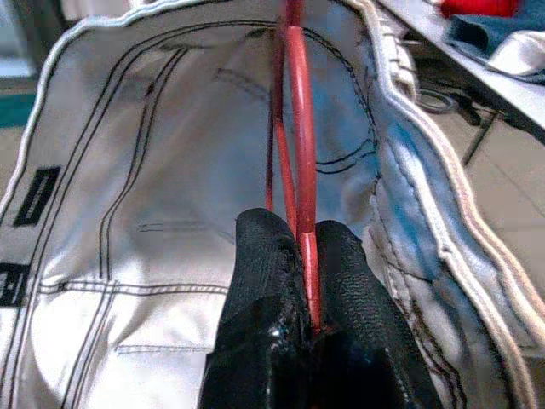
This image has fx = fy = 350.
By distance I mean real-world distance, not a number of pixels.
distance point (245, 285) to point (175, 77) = 12 cm
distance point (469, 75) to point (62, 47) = 61 cm
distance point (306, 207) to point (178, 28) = 10 cm
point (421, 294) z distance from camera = 9 cm
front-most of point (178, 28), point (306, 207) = point (306, 207)
